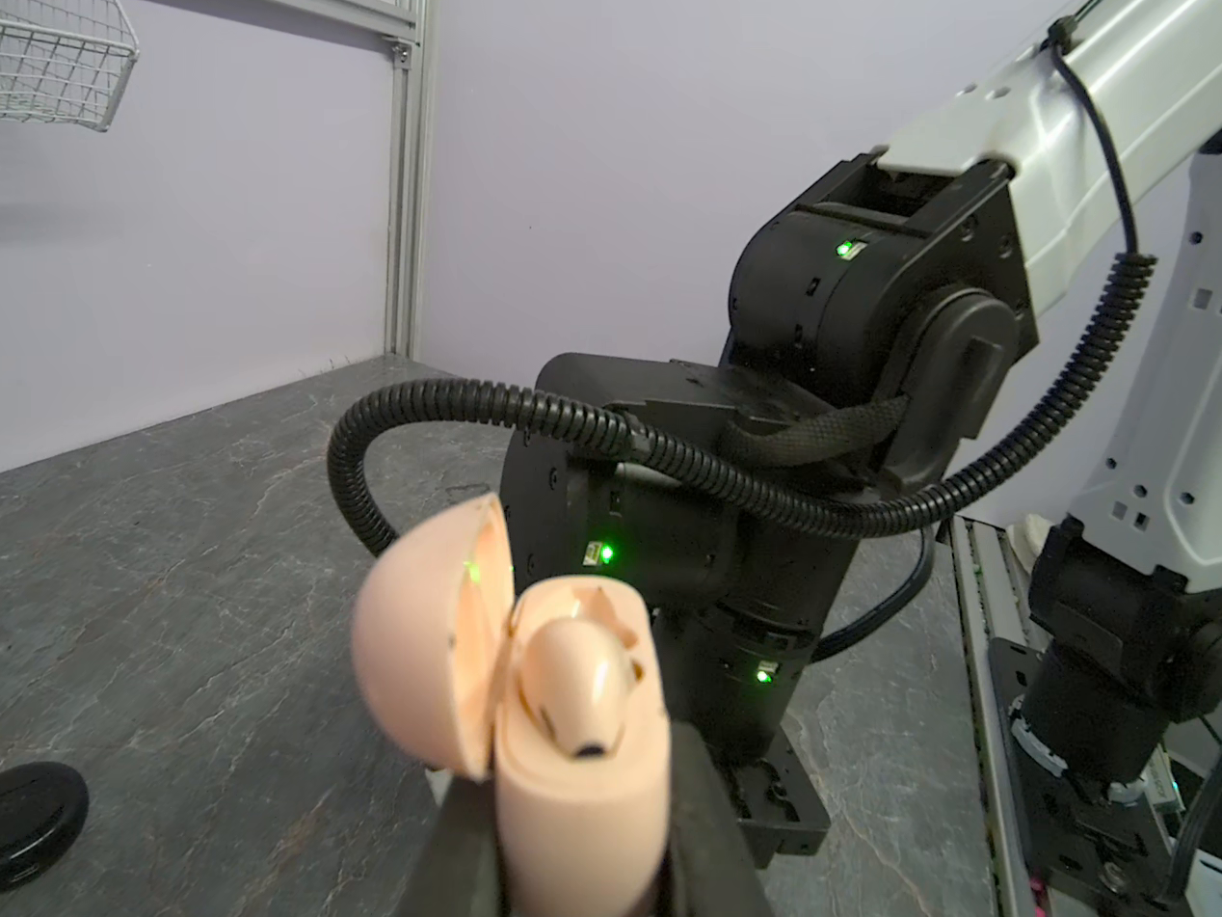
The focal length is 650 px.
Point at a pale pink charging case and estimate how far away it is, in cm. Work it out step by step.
Location: (442, 633)
Edge pixels: (458, 773), (649, 634)
Apparent span = √((649 − 458)² + (773 − 634)²) = 236 px
Actual span ≈ 2.6 cm
Distance = focal length × actual span ÷ apparent span = 650 × 2.6 ÷ 236 = 7.2 cm
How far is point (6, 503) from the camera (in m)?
0.479
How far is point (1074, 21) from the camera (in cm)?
21.5
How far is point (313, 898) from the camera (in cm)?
27.2
